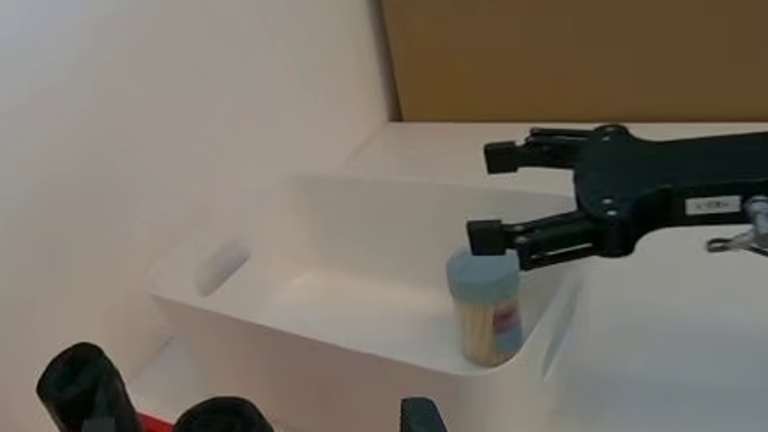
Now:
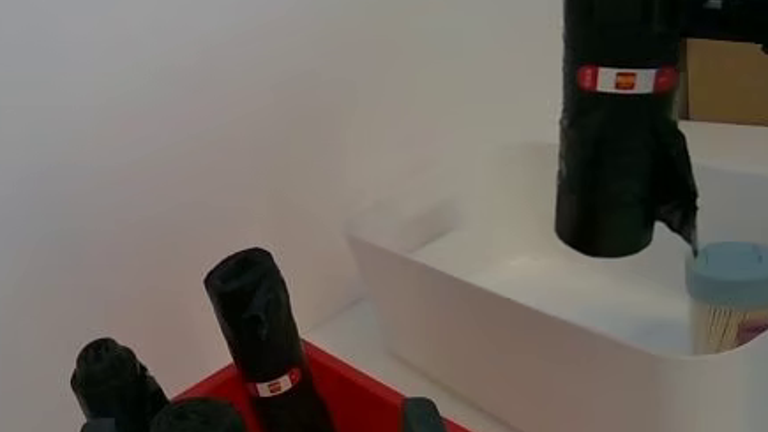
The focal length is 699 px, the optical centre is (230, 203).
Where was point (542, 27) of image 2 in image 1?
[282, 57]
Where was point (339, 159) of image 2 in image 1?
[126, 213]
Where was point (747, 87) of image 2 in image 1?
[443, 90]
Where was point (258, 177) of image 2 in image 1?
[51, 249]
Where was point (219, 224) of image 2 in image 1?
[19, 307]
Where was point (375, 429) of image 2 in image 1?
out of view
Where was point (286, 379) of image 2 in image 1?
out of view
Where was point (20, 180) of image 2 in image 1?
out of view
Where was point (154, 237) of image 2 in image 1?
out of view
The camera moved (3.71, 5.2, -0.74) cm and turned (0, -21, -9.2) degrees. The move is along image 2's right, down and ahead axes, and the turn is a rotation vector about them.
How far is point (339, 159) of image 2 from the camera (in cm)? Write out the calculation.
Match in image 1: (126, 213)
Lens distortion: small
Corrected for the turn = (126, 213) rotated by (0, 21, 9.2) degrees = (384, 217)
Shift in y = 217 - 159 = 58 px
Pixels from centre = 217 - 203 = 14 px
Depth = (focal length * move down - pixels from centre * move ahead) / shift = (699 * 5.2 - 14 * (-0.74)) / 58 = (3634.8 - (-10.36)) / 58 = 3645.16 / 58 = 62.8 cm
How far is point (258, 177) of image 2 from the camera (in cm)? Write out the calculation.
Match in image 1: (51, 249)
Lens distortion: small
Corrected for the turn = (51, 249) rotated by (0, 21, 9.2) degrees = (305, 240)
Shift in y = 240 - 177 = 63 px
Pixels from centre = 240 - 203 = 37 px
Depth = (focal length * move down - pixels from centre * move ahead) / shift = (699 * 5.2 - 37 * (-0.74)) / 63 = (3634.8 - (-27.38)) / 63 = 3662.18 / 63 = 58.1 cm
